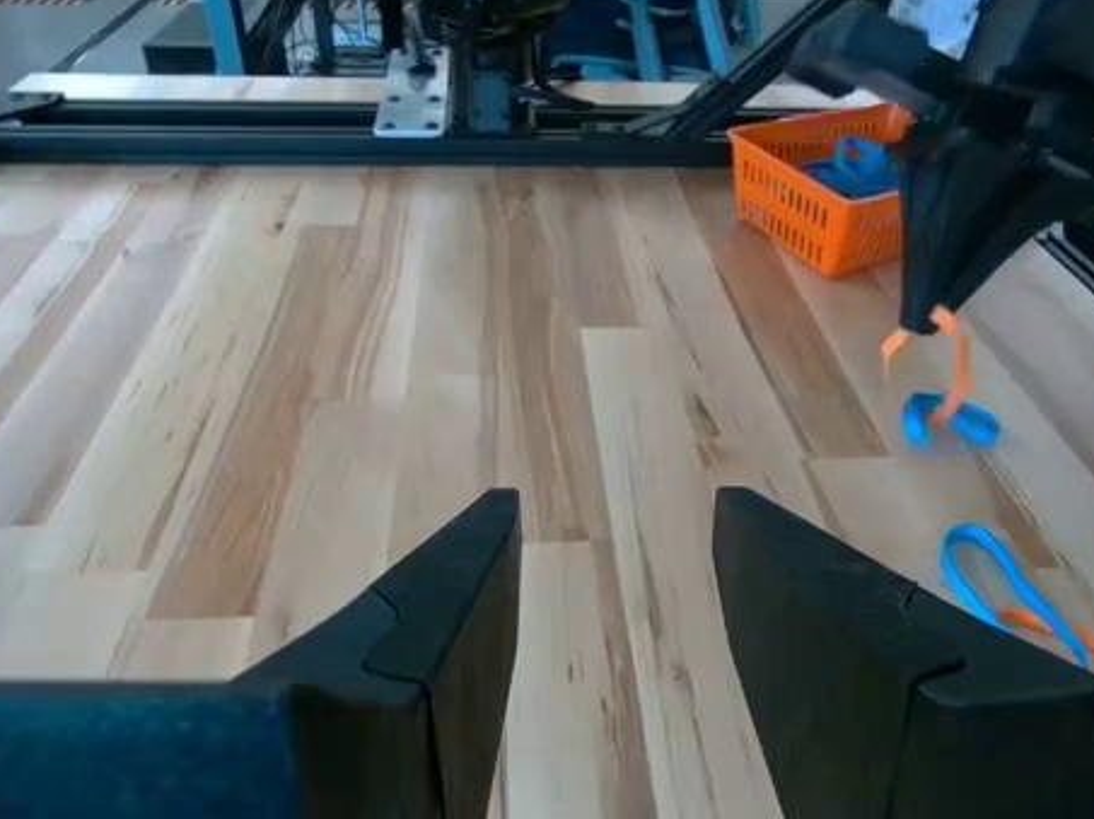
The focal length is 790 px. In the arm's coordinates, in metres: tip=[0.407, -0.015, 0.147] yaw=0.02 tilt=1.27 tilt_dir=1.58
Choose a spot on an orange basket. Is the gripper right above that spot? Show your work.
Orange basket: pixel (836, 230)
Going straight down, the gripper lands: below the image
Gap right in the image ≈ 0.151 m
Gap up in the image ≈ 0.328 m
Image right, in the arm's axes = (cos(yaw), sin(yaw)) = (cos(0.02), sin(0.02)) = (1.000, 0.020)
Image up, in the arm's axes = (-sin(yaw), cos(yaw)) = (-0.020, 1.000)
Move = gap right × image right + gap up × image up = 0.151 × (1.000, 0.020) + 0.328 × (-0.020, 1.000) = (0.144, 0.331) m
Target = tip + move = (0.407, -0.015) + (0.144, 0.331) = (0.551, 0.316) m
Length of the move = √(0.144² + 0.331²) = 0.361 m
Lined up (within 0.02 m)? 0.361 ≥ 0.02, so no
